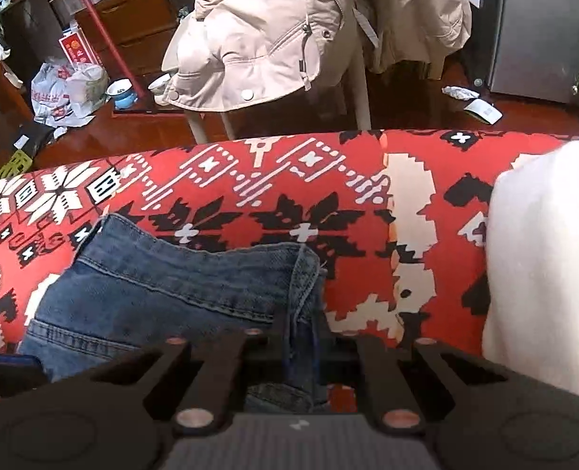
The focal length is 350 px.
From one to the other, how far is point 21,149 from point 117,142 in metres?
0.693

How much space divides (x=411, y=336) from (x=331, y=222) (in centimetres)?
8.9

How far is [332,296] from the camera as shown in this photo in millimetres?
196

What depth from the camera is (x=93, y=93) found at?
1.388 metres

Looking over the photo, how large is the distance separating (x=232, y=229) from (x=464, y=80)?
122.1cm

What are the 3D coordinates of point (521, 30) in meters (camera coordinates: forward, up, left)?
(0.772, 0.630, -0.711)

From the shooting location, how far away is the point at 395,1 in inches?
18.08

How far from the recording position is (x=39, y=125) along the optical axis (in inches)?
57.88

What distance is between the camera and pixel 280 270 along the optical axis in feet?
0.578

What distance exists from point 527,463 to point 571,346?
0.279 feet

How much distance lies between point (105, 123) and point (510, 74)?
1.643 m

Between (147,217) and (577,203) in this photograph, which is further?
(147,217)

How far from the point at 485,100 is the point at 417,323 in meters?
1.133

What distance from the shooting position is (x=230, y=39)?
516 mm

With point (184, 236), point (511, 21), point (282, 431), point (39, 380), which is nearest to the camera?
point (282, 431)

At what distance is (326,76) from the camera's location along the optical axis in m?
0.518

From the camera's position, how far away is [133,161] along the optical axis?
301 millimetres

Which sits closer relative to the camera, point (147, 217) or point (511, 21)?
point (147, 217)

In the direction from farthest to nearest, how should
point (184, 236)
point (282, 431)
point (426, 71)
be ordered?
1. point (426, 71)
2. point (184, 236)
3. point (282, 431)

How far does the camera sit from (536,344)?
0.104 m

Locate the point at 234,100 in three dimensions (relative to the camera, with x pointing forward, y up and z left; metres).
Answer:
(0.546, 0.222, 0.092)

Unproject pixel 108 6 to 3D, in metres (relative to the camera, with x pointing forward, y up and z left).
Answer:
(1.057, 0.916, 0.739)

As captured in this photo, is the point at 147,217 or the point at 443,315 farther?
the point at 147,217
